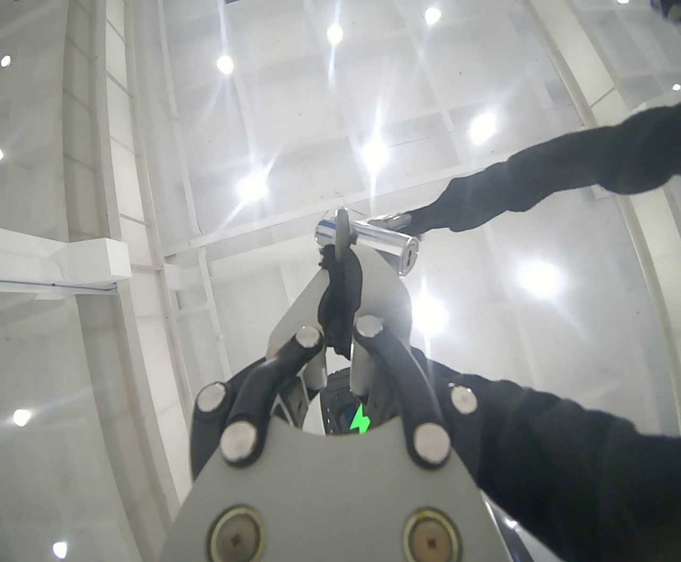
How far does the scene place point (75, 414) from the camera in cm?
312.2

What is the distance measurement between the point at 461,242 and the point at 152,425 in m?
5.190

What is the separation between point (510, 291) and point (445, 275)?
120.7cm

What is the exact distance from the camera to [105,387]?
3.305m

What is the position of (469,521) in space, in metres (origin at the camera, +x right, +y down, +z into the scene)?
(0.025, 0.048, 0.046)

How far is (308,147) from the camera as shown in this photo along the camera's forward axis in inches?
159.96

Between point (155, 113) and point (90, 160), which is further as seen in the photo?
point (155, 113)

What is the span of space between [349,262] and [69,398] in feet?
16.424

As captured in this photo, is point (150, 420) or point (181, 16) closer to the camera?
point (150, 420)

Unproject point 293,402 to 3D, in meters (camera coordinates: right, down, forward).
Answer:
(-0.014, 0.040, 0.079)

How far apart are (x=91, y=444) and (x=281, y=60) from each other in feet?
20.862

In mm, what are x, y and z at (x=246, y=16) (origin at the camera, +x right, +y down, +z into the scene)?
(-1549, -4232, 3906)

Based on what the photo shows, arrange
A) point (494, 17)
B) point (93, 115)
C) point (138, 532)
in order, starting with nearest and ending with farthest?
point (138, 532)
point (93, 115)
point (494, 17)

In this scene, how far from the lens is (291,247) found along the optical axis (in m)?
3.954

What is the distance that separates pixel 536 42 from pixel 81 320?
27.921ft

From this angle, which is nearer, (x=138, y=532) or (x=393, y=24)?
(x=138, y=532)

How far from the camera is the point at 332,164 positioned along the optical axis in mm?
4114

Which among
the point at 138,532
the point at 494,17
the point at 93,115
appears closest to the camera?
the point at 138,532

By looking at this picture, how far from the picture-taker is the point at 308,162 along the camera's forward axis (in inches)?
161.65

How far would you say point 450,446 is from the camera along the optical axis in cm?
5.4

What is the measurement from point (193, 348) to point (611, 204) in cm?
729.3

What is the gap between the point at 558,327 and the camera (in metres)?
4.020

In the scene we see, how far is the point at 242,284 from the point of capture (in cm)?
407.9
